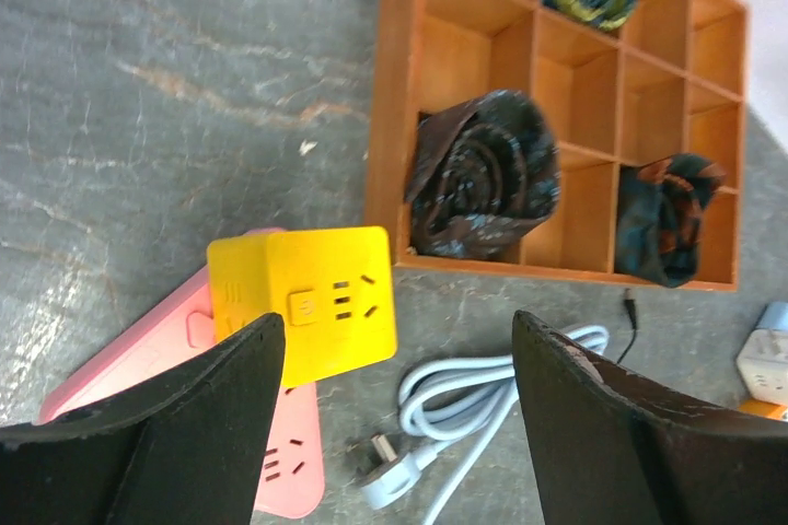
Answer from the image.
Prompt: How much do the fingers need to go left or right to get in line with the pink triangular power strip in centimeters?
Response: left: 9.8 cm

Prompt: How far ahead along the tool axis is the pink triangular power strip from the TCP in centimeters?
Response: 2.6 cm

